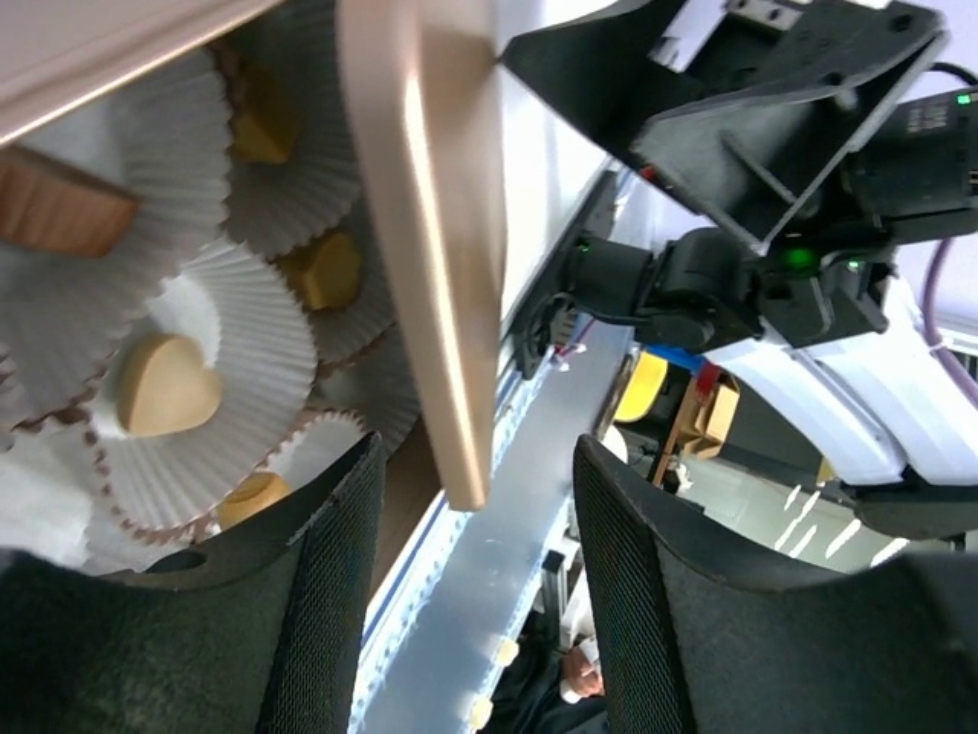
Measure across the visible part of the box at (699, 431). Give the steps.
Actual span ≈ 38.0 cm
Edges: (692, 454), (714, 389)
Span in pixels = √((714 − 692)² + (454 − 389)²) = 69 px
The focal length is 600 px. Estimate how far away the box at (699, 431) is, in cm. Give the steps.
Distance = focal length × actual span ÷ span in pixels = 600 × 38.0 ÷ 69 = 330.4 cm
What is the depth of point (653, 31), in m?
0.29
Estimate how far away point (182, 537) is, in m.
0.18
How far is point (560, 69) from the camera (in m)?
0.28
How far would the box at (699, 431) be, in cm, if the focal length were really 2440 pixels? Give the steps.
Distance = focal length × actual span ÷ span in pixels = 2440 × 38.0 ÷ 69 = 1343.8 cm
